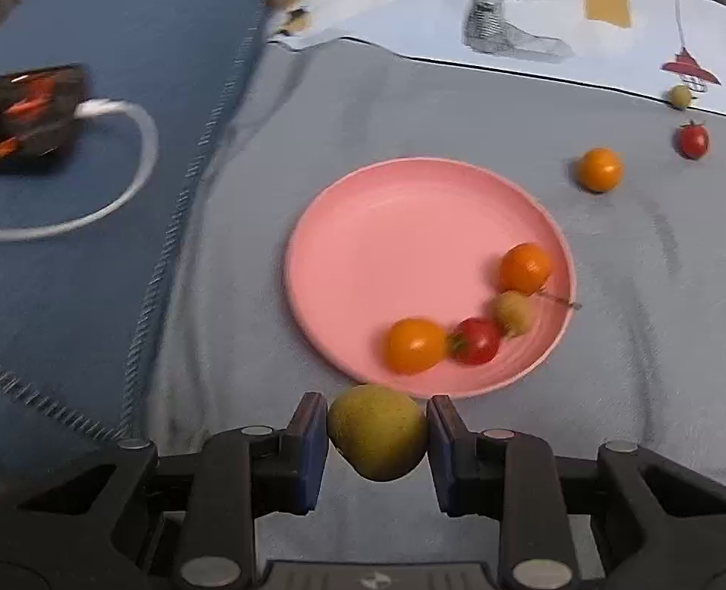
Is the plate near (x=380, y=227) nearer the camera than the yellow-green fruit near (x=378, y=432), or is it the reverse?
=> yellow-green fruit
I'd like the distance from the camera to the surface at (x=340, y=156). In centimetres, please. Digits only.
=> 46.5
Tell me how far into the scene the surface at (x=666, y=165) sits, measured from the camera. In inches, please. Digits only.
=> 18.7
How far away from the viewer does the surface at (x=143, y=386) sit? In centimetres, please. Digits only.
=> 33.5
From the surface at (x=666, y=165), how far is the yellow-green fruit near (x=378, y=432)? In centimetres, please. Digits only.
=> 47.5
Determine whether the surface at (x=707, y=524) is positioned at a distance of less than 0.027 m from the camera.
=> No.
